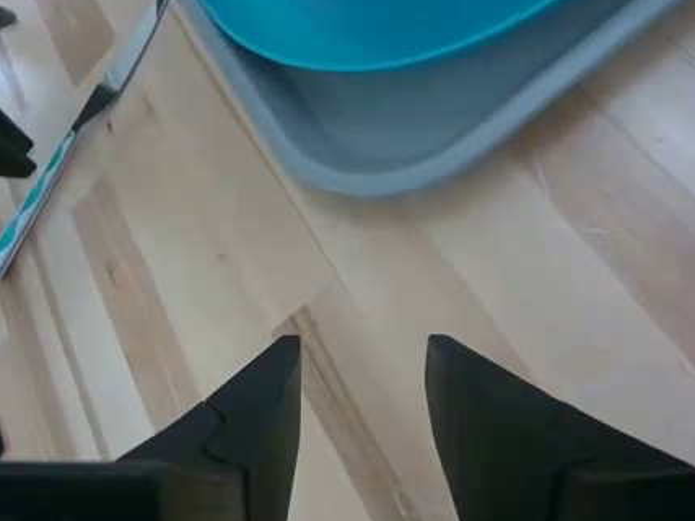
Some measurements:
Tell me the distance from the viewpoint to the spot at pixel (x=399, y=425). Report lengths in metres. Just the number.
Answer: 0.222
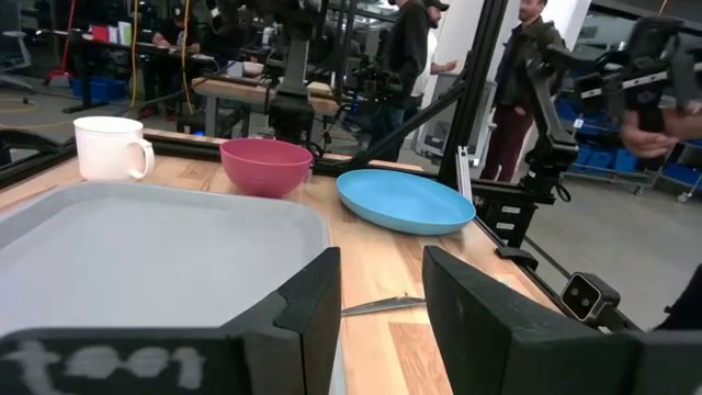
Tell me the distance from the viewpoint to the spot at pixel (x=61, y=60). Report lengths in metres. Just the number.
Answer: 3.675
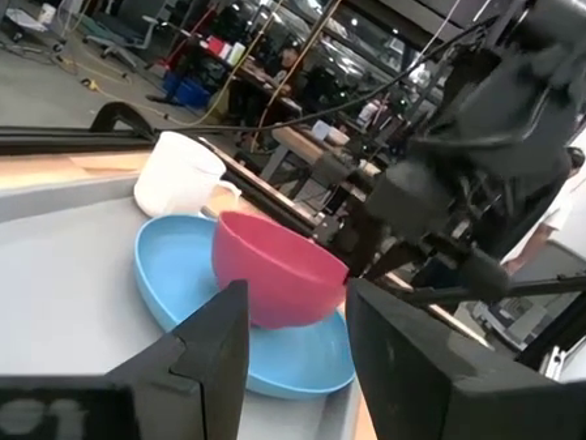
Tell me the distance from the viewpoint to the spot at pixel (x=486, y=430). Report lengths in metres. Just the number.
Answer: 0.055
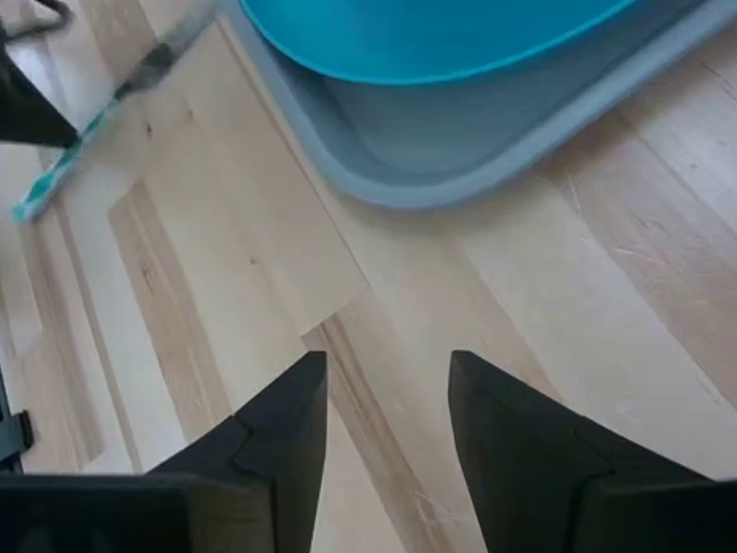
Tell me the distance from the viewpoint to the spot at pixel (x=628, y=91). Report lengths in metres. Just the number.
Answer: 0.190
